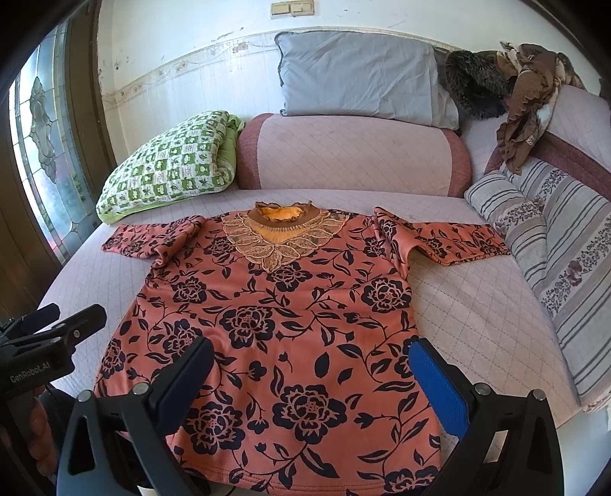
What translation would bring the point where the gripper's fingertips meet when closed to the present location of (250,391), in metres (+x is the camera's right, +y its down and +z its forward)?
(-0.067, 0.107, 0.108)

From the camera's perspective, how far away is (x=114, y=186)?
22.22 inches

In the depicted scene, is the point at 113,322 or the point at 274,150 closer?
the point at 113,322

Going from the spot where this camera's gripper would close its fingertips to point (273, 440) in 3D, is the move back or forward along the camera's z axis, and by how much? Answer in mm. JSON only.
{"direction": "forward", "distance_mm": 67}

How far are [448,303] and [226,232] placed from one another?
1.529ft

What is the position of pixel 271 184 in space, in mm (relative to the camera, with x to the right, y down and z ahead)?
(-123, -268, 743)

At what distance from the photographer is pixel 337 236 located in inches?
19.09

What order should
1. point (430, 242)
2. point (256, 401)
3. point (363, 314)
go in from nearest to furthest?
1. point (256, 401)
2. point (363, 314)
3. point (430, 242)

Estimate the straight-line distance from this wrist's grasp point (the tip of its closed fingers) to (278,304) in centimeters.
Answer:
21.9

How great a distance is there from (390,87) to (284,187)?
21.02 inches

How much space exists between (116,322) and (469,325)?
59.3 centimetres

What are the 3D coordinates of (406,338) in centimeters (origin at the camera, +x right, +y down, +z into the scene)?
(13.2, 10.0, 29.0)

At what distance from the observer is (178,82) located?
76.4 centimetres

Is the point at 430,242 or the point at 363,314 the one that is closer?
the point at 363,314

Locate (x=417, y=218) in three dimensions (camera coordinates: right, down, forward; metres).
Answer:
(0.278, -0.119, 0.548)

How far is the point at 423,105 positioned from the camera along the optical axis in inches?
24.88

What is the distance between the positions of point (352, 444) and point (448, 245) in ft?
1.40

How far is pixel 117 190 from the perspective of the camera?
22.34 inches

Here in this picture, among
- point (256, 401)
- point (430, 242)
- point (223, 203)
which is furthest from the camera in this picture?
point (223, 203)

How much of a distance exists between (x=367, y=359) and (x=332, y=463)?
136 mm

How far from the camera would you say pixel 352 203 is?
2.064 ft

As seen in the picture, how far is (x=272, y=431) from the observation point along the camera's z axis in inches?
8.03

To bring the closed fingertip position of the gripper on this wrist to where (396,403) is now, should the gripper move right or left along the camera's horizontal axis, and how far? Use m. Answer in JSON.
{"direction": "right", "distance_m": 0.101}

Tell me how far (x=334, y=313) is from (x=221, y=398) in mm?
190

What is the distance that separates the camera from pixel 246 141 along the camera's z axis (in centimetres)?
69.5

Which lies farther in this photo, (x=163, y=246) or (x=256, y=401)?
(x=163, y=246)

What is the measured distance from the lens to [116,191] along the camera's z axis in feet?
1.86
